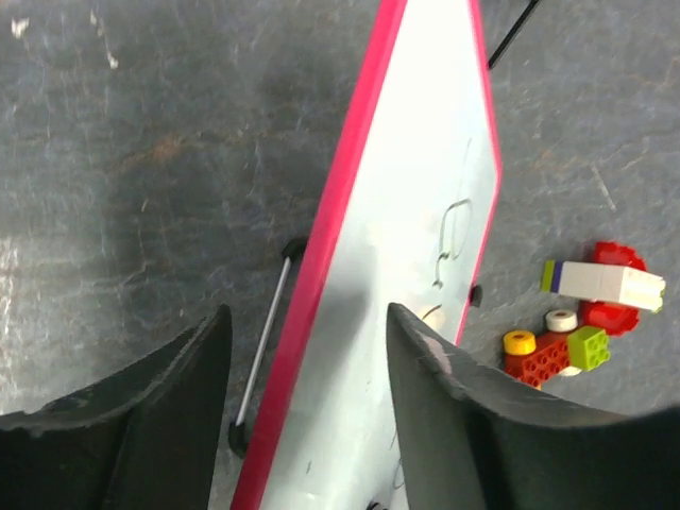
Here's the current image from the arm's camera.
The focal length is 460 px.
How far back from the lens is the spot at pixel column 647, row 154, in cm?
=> 55.8
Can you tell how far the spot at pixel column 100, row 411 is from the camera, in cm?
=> 6.8
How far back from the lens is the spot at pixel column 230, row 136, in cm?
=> 30.0
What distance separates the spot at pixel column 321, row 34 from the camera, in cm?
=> 32.9
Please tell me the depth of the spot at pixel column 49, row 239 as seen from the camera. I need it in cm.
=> 24.9
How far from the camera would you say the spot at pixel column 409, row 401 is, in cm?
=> 11.3
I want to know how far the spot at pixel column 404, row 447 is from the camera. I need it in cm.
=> 12.0
